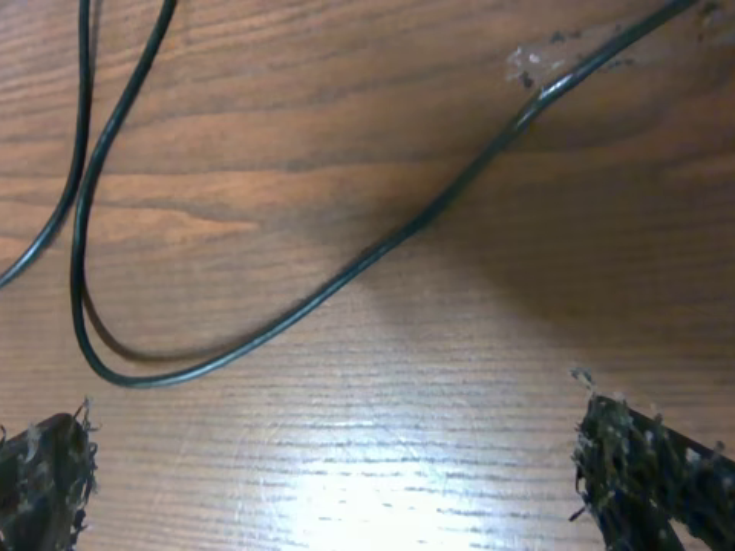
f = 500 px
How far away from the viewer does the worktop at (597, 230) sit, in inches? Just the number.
6.5
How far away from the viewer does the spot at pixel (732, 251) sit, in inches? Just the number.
6.2
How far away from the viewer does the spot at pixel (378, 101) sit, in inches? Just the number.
7.3
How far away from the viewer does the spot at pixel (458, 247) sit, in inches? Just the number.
6.9
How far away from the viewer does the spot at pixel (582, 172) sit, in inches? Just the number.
6.6
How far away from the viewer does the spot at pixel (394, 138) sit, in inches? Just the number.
7.2
